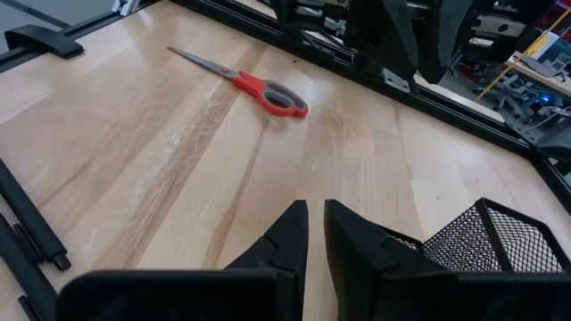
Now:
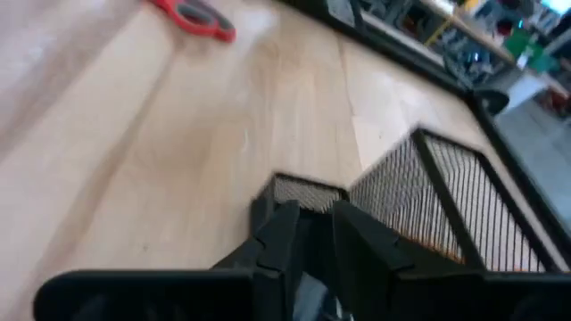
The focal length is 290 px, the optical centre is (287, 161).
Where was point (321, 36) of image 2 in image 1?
[378, 103]
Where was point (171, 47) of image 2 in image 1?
[260, 127]
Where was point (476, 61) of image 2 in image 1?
[547, 103]
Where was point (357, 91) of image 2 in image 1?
[414, 154]
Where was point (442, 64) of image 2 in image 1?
[500, 121]
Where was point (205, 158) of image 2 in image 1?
hidden
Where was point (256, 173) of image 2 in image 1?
hidden
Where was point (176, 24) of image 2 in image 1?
[262, 106]
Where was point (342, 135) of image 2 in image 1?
[401, 198]
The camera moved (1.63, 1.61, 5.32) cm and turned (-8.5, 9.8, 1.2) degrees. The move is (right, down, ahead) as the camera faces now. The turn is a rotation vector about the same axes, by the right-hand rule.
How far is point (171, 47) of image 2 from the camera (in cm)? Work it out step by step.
Match in image 1: (260, 127)
Lens distortion: small
With the camera's turn undone = (260, 127) rotated by (8.5, -9.8, -1.2) degrees = (206, 81)
Shift in x = 206 - 171 = 35 px
Pixels from centre = 206 - 287 = -81 px
Depth = (focal length * move right - pixels from centre * move ahead) / shift = (290 * 1.63 - (-81) * 5.32) / 35 = (472.7 - (-430.92)) / 35 = 903.62 / 35 = 25.8 cm
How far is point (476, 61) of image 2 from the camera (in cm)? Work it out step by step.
Match in image 1: (547, 103)
Lens distortion: small
With the camera's turn undone = (547, 103) rotated by (8.5, -9.8, -1.2) degrees = (475, 62)
Shift in x = 475 - 476 = -1 px, too small to triangulate
Estimated depth ≈ 341.0 cm
